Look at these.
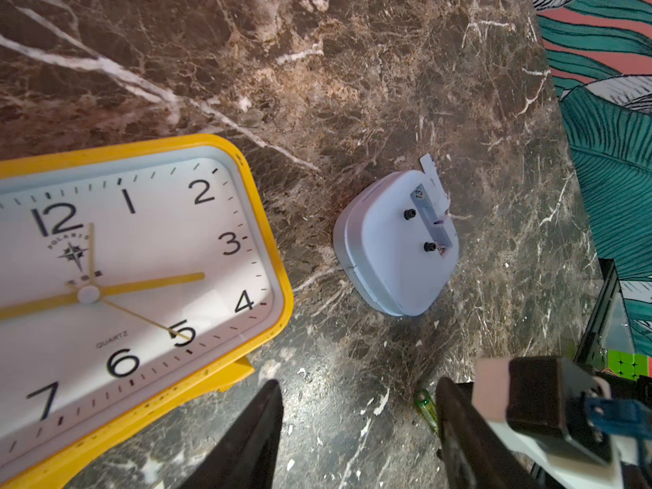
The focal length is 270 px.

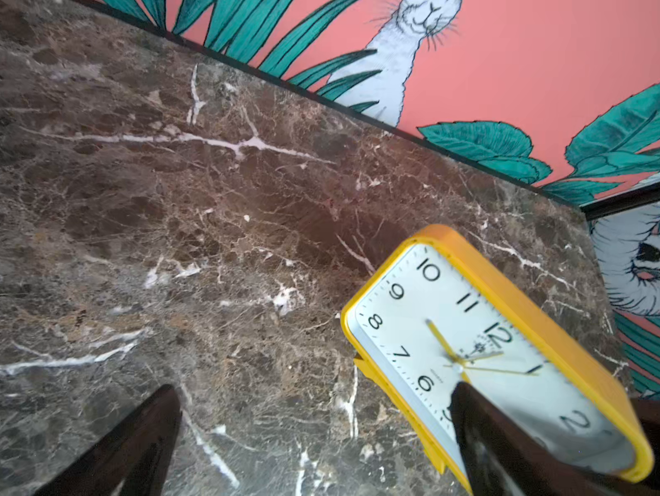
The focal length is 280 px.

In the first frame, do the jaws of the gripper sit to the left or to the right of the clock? Right
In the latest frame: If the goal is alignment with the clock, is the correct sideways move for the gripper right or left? Right
